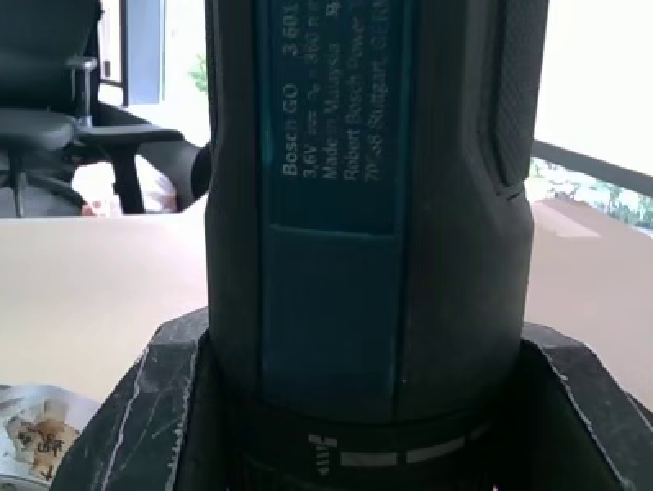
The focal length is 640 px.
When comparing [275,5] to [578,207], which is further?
[578,207]

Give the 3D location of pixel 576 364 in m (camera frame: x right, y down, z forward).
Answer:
(0.028, 0.013, 0.073)

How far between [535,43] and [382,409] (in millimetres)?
40

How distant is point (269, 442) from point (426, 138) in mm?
39

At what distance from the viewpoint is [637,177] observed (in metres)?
0.879

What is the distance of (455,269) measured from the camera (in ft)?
0.212

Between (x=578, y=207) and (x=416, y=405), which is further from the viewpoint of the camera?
(x=578, y=207)

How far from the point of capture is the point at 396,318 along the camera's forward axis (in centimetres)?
6.5

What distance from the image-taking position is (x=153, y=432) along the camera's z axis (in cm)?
6.2

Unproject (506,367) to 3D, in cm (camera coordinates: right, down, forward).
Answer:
(2.1, 1.4, 7.5)

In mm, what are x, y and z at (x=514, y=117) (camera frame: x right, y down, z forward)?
(19, -13, 64)

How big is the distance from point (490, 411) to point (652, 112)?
3.074 feet

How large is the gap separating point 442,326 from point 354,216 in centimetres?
1.5

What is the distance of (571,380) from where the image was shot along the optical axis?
7.0 centimetres

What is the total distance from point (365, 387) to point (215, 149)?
3.0 centimetres

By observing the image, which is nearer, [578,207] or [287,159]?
[287,159]

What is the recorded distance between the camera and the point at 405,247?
0.063 metres

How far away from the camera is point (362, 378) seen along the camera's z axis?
68 mm

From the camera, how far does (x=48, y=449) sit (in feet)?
0.696

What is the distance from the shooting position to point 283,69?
6.1cm
